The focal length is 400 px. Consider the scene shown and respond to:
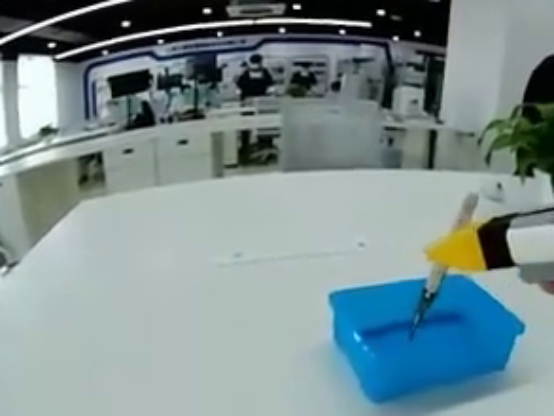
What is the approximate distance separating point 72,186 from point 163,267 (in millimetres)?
3029

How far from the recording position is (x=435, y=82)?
4312 millimetres

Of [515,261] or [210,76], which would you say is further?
[210,76]

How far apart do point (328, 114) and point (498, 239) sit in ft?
5.035

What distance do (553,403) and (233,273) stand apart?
0.440 meters

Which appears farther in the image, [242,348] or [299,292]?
[299,292]

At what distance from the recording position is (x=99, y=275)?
60.7cm

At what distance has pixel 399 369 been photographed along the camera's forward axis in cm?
29.7

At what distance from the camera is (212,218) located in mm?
807

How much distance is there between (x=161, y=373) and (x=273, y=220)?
1.436 ft

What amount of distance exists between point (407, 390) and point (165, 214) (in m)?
0.690

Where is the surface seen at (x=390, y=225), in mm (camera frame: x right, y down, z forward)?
(205, 30, 710)

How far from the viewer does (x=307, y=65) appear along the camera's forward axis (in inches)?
193.97

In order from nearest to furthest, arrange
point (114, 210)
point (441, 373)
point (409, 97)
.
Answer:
point (441, 373) → point (114, 210) → point (409, 97)

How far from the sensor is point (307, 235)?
68.6 cm

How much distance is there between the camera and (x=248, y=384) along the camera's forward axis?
344mm

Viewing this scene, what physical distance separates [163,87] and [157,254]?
4.466 m

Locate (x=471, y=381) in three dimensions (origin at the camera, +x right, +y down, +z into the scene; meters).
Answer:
(0.180, 0.158, 0.315)

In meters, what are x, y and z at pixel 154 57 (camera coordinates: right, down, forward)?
(-1.730, -2.099, 5.041)

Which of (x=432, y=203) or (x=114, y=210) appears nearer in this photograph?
(x=432, y=203)

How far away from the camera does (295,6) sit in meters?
4.527

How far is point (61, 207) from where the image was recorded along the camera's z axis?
298.5cm

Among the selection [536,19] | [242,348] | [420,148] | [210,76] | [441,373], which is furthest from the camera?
[210,76]
